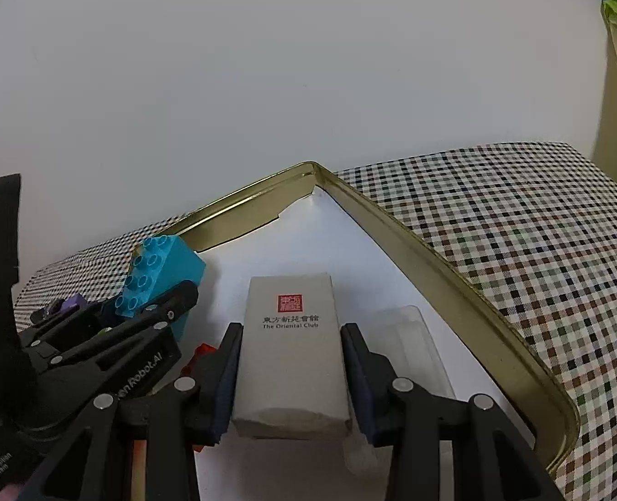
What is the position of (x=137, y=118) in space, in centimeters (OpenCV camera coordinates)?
(-22.5, -17.9, 29.2)

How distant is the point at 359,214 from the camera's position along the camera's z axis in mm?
216

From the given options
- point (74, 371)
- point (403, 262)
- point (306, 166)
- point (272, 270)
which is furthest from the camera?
point (306, 166)

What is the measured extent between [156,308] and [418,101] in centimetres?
32.9

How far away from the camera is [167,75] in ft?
0.847

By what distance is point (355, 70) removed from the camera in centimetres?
26.0

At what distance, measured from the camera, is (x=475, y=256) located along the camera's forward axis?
18.6cm

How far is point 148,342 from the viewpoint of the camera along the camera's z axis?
9.6cm

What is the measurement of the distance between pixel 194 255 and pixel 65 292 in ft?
1.148

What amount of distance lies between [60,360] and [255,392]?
0.283 ft

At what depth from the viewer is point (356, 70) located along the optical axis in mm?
260

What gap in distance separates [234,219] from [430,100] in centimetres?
26.3

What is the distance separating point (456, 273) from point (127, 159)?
421 millimetres

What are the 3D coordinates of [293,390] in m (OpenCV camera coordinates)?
(-0.005, 0.048, 0.088)

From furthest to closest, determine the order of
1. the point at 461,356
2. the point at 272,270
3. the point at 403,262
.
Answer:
the point at 272,270
the point at 403,262
the point at 461,356

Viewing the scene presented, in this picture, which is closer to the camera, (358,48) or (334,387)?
(334,387)

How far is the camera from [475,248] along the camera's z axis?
190 millimetres

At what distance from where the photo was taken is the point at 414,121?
0.968ft

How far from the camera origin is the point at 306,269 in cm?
21.7

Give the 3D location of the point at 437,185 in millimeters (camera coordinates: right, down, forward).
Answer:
(135, -67, 265)

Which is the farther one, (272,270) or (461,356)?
(272,270)

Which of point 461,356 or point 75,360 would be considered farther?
point 461,356

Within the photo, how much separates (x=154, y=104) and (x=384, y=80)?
0.281 m
